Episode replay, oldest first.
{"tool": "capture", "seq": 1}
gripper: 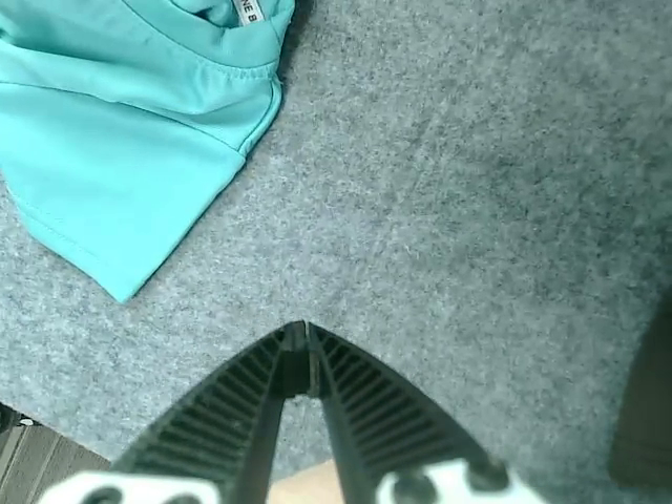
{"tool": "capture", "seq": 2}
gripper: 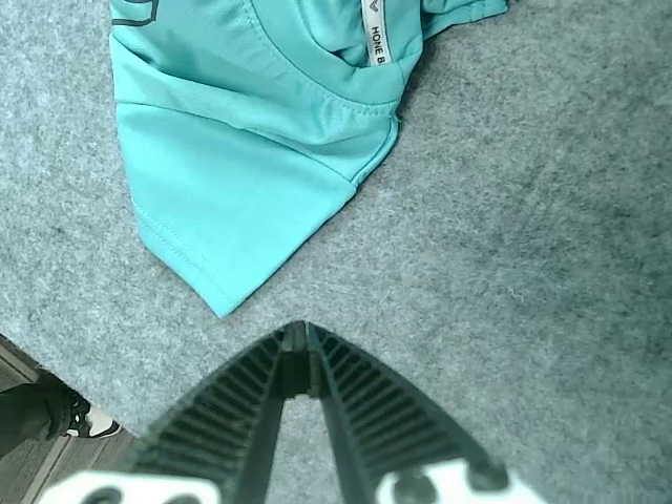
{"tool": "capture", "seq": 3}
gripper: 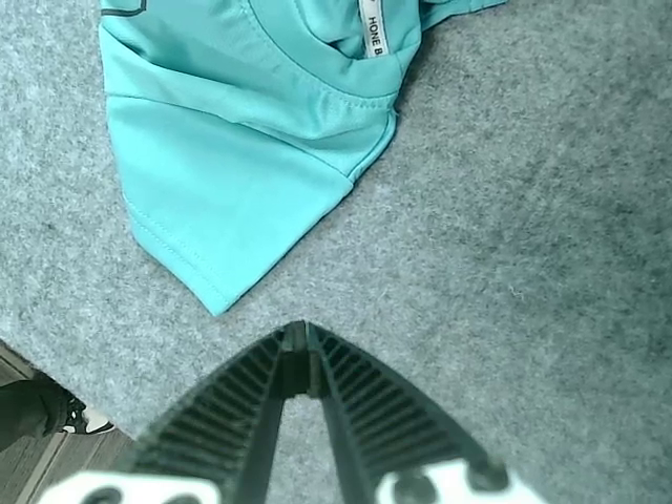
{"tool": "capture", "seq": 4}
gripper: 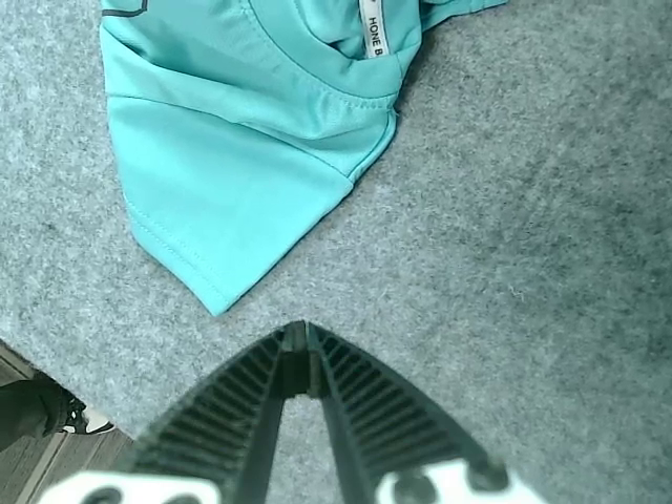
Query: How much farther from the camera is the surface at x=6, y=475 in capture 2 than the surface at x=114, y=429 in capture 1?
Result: 964 mm
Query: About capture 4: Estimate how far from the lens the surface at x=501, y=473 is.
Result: 76 mm
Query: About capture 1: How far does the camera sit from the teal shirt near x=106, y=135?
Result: 237 mm
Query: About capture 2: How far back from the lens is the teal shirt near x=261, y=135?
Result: 249 mm
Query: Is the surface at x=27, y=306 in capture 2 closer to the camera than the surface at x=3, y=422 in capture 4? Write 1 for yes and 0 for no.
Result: 1
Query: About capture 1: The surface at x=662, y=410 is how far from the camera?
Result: 235 mm
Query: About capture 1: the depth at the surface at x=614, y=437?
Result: 238 mm
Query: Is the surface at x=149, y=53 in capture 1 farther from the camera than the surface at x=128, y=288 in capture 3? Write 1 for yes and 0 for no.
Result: 0
